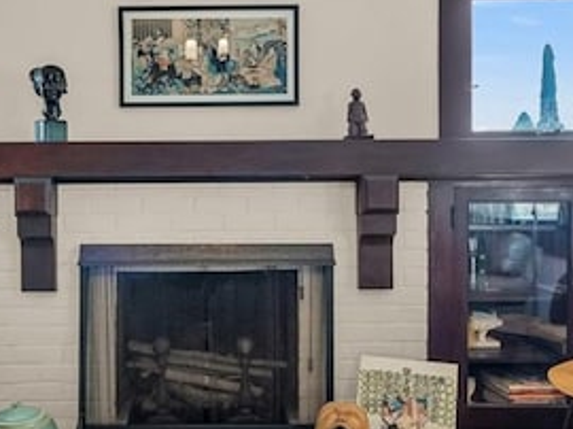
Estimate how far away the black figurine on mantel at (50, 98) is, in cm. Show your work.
Opposite edges: (47, 64), (54, 142)
Real span ≈ 33.0 cm
Span in pixels = √((54 − 47)² + (142 − 64)²) = 78 px
Focal length ≈ 700 px
Depth = focal length × real span / span in pixels = 700 × 33.0 / 78 = 296.2 cm
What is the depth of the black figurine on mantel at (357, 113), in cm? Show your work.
Opposite edges: (359, 88), (358, 139)
Real span ≈ 21.3 cm
Span in pixels = √((359 − 358)² + (139 − 88)²) = 51 px
Depth = focal length × real span / span in pixels = 700 × 21.3 / 51 = 292.4 cm
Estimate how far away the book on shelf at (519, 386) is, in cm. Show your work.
Opposite edges: (477, 388), (561, 395)
Real span ≈ 35.2 cm
Span in pixels = √((561 − 477)² + (395 − 388)²) = 84 px
Depth = focal length × real span / span in pixels = 700 × 35.2 / 84 = 293.3 cm
